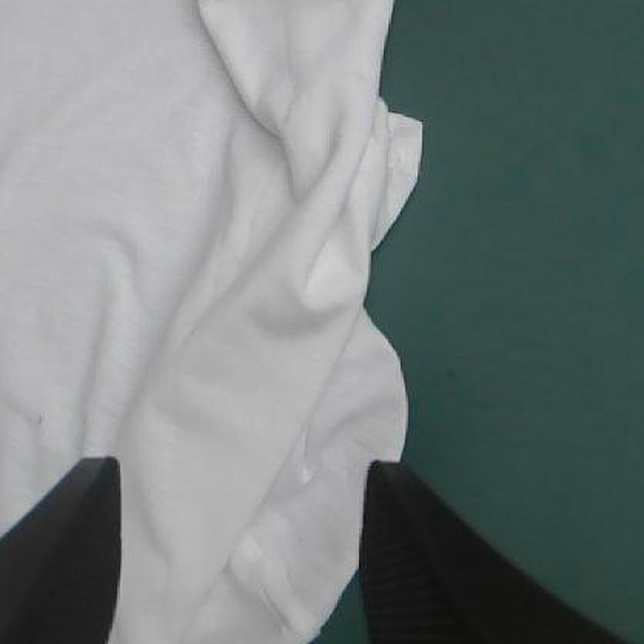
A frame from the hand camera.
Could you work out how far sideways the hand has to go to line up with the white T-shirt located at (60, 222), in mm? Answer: left: 77
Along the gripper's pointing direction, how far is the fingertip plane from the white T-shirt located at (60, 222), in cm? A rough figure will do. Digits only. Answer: 22
